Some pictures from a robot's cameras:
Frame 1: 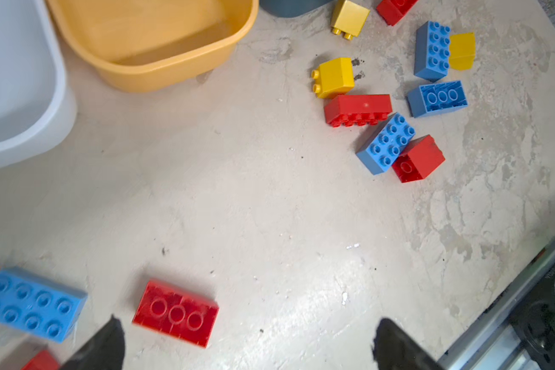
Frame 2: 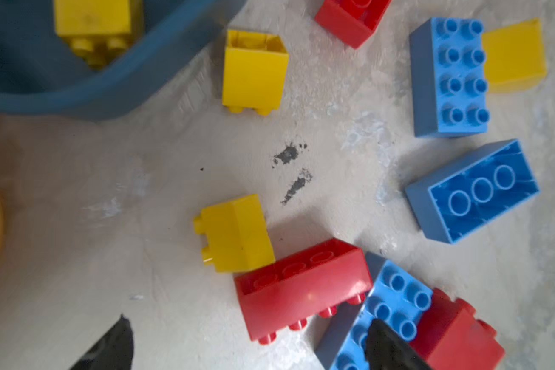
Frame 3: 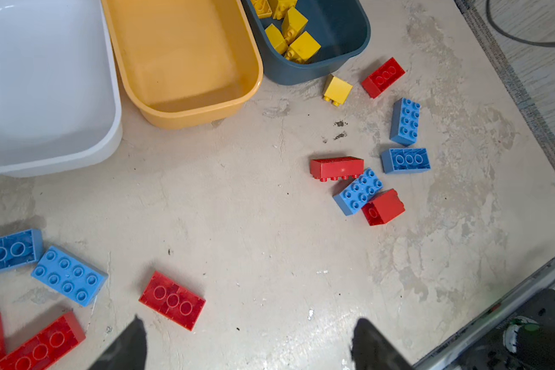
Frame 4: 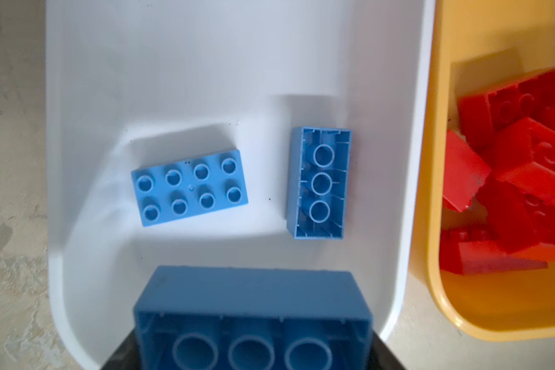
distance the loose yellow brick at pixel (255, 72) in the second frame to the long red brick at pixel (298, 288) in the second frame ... 10.1 centimetres
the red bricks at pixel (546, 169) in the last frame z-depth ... 15.1 centimetres
